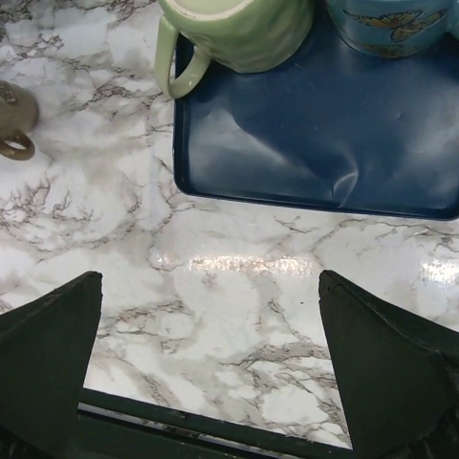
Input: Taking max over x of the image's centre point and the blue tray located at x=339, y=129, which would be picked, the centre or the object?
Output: the object
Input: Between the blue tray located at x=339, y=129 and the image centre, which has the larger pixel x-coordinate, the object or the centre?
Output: the object
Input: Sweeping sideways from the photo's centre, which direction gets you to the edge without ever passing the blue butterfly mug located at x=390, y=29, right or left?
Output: left
